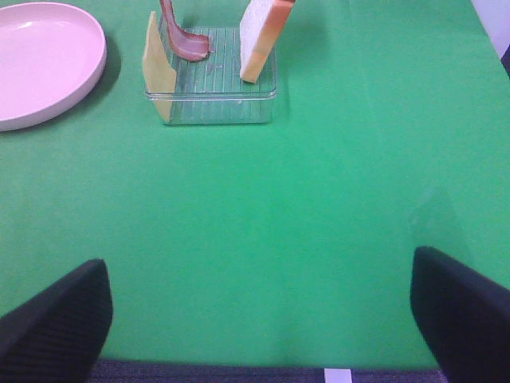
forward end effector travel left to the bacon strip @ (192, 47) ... 42.6 centimeters
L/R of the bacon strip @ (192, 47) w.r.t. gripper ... left
